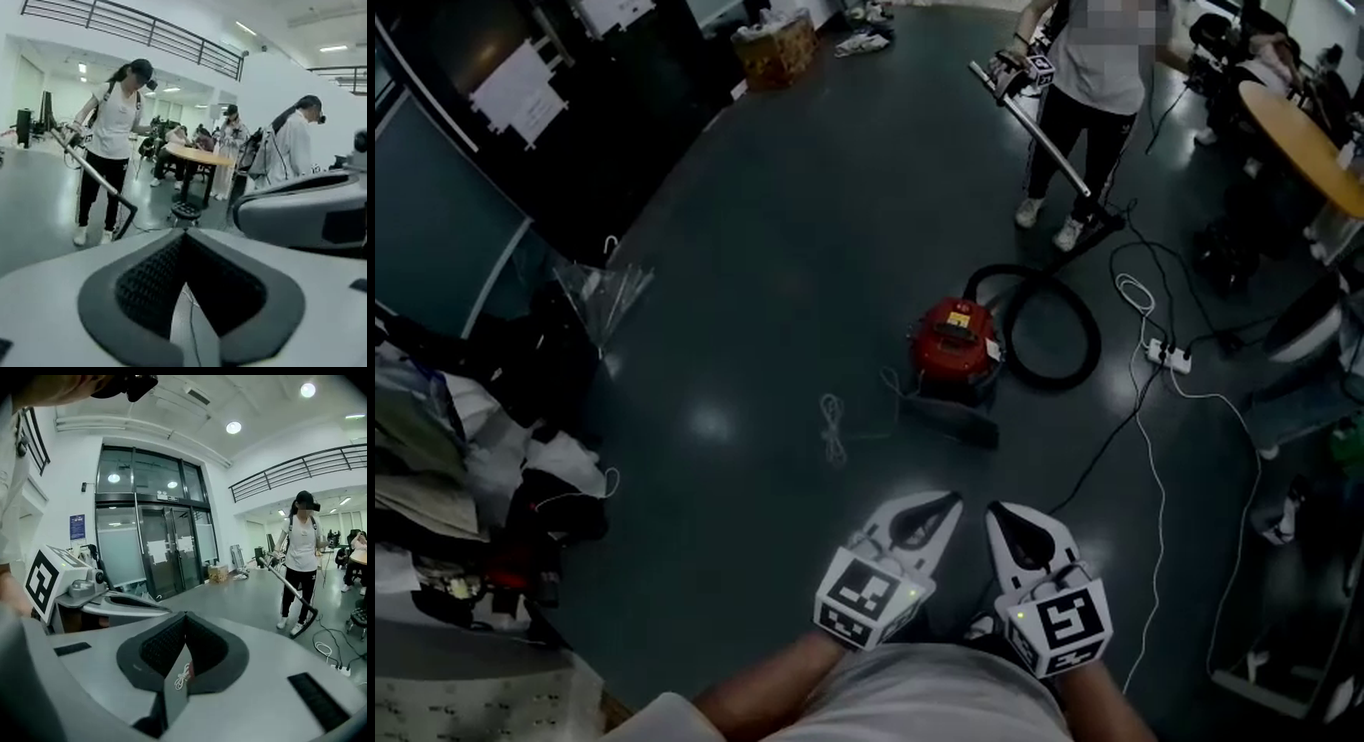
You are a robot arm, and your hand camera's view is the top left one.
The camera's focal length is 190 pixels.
Report the depth value at point column 218, row 13. Report lengths in centimetres. No need to be exact. Don't use digits.
Four hundred twenty-six centimetres
Report the depth value at point column 162, row 4. Report lengths in centimetres. No need to be exact. Don't use digits.
Three hundred thirty-nine centimetres
Report the depth value at point column 174, row 63. Report lengths in centimetres. No need to be exact. Don't use digits.
Four hundred ten centimetres
Report the depth value at point column 327, row 4. Report lengths in centimetres. No need to be exact. Don't use digits.
Three hundred twenty-five centimetres
